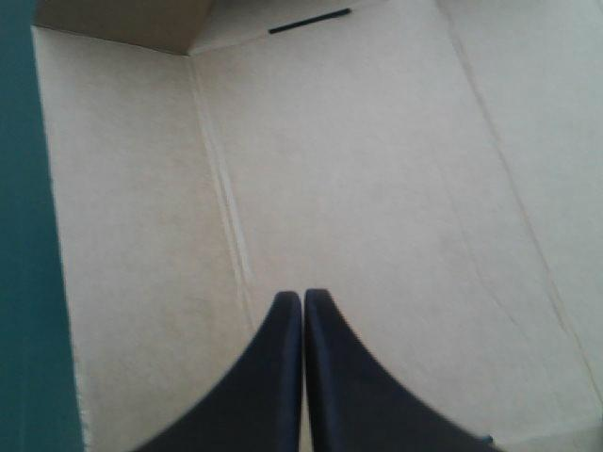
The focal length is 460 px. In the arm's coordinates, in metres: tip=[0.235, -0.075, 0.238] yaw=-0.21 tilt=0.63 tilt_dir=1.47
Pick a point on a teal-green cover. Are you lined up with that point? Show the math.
Teal-green cover: pixel (39, 402)
Where the gripper would land, going straight down: (325, 325)
Gap right in the picture ~ -0.176 m
Gap up in the picture ~ -0.039 m
Picture right, in the arm's axes = (cos(yaw), sin(yaw)) = (cos(-0.21), sin(-0.21)) = (0.978, -0.208)
Picture up, in the arm's axes = (-sin(yaw), cos(yaw)) = (0.208, 0.978)
Move = gap right * picture right + gap up * picture up = -0.176 * (0.978, -0.208) + (-0.039) * (0.208, 0.978) = (-0.180, -0.002) m
New position = tip + move = (0.235, -0.075) + (-0.180, -0.002) = (0.055, -0.077) m
Distance to move = sqrt((-0.180)**2 + (-0.002)**2) = 0.180 m
Lined up (within 0.02 m)? 0.180 >= 0.02, so no
